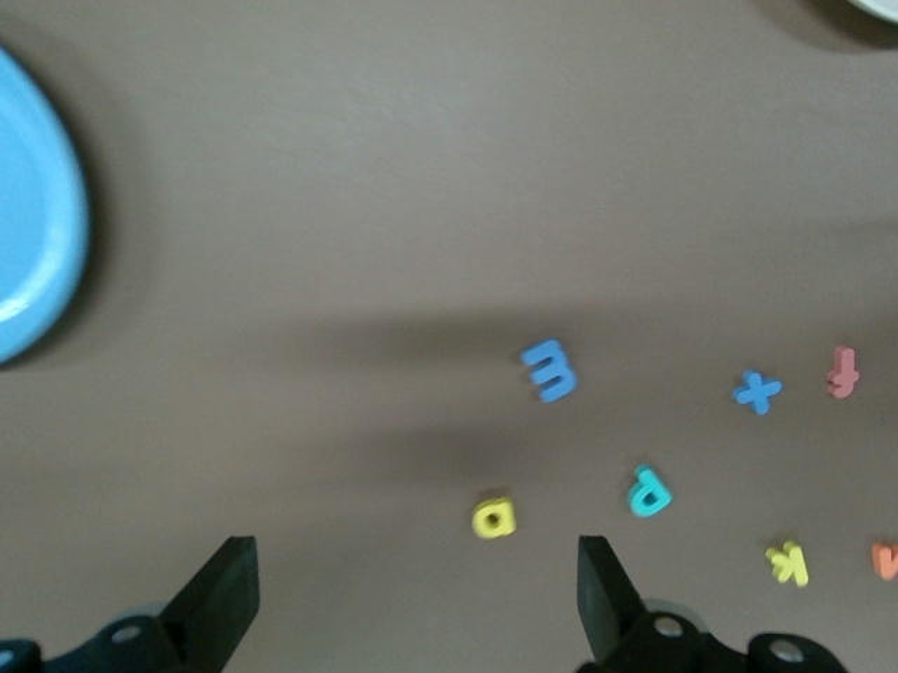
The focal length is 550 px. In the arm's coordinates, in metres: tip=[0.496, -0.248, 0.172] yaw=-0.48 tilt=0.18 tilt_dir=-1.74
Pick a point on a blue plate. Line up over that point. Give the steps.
Blue plate: pixel (28, 239)
Spot straight below the gripper: (419, 370)
Gap right in the image ≈ -0.211 m
Gap up in the image ≈ 0.086 m
Image right, in the arm's axes = (cos(yaw), sin(yaw)) = (cos(-0.48), sin(-0.48)) = (0.887, -0.462)
Image up, in the arm's axes = (-sin(yaw), cos(yaw)) = (0.462, 0.887)
Move = gap right · image right + gap up · image up = -0.211 · (0.887, -0.462) + 0.086 · (0.462, 0.887) = (-0.147, 0.174) m
Target = tip + move = (0.496, -0.248) + (-0.147, 0.174) = (0.349, -0.074) m
Length of the move = √((-0.147)² + 0.174²) = 0.228 m
Lined up already (within 0.02 m)? 0.228 ≥ 0.02, so no
